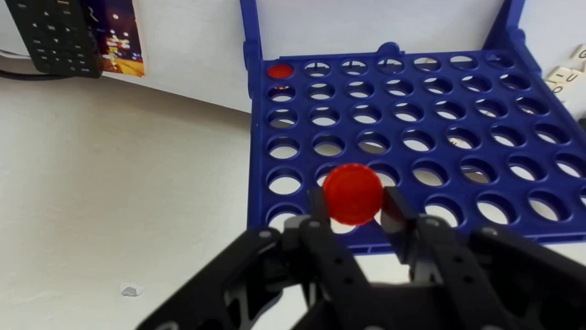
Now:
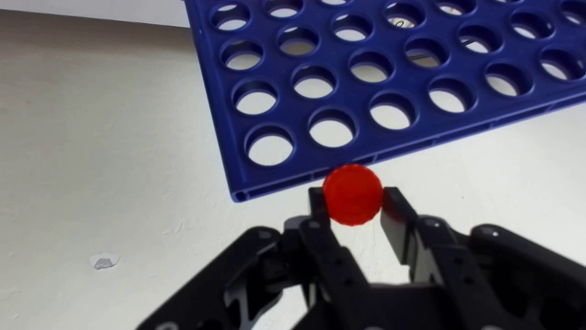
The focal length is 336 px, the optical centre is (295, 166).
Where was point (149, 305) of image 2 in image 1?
out of view
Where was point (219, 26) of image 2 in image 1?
[272, 122]
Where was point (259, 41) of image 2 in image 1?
[298, 138]
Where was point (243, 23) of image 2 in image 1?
[291, 122]
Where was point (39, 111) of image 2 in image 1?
[122, 156]
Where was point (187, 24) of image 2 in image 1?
[251, 111]
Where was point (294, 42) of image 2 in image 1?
[325, 144]
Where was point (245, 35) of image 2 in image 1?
[289, 132]
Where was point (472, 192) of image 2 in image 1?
hidden
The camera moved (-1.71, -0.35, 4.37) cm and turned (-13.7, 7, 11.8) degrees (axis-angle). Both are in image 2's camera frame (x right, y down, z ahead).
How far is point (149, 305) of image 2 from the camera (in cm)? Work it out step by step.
In image 1: out of view, so can't triangulate
Depth ≈ 27.0 cm
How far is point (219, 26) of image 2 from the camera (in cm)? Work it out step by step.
In image 1: (272, 122)
Lens distortion: small
Without the rotation = (272, 122) rotated by (13.7, -7, -11.8) degrees = (210, 46)
Shift in y = 46 − 26 = 20 px
Pixels from centre = 46 − 166 = -120 px
Depth = (focal length × move down − pixels from centre × move ahead) ÷ shift = (336 × (-0.35) − (-120) × 4.37) ÷ 20 = (-117.6 − (-524.4)) ÷ 20 = 406.8 ÷ 20 = 20.3 cm
